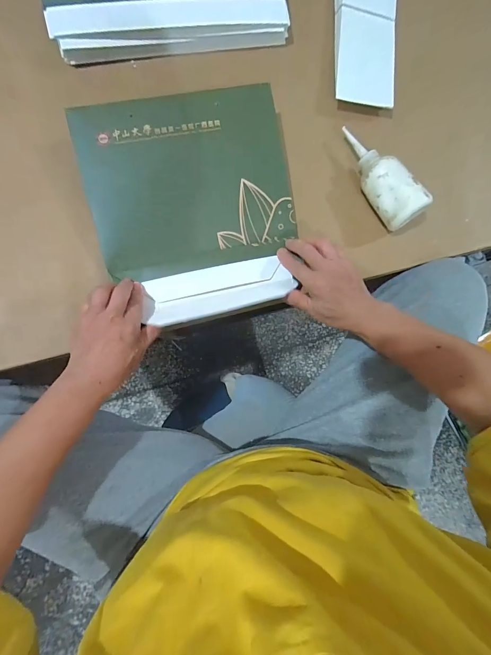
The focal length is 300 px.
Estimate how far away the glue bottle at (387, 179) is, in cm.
43.5
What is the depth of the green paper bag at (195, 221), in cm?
41.3
